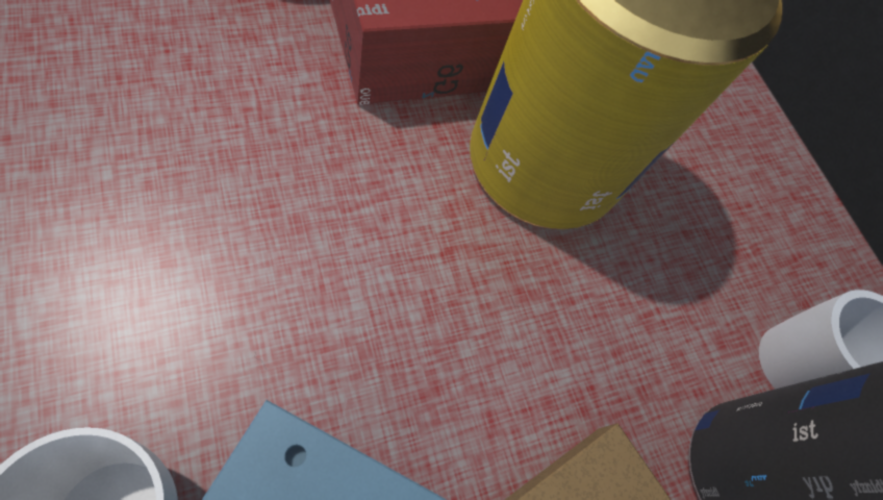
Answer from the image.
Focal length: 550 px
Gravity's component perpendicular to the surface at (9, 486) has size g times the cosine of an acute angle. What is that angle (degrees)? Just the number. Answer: 87
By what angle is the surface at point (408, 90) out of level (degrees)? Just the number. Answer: 90
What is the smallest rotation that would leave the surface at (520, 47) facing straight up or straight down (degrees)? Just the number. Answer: 90
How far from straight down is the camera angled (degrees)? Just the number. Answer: 27
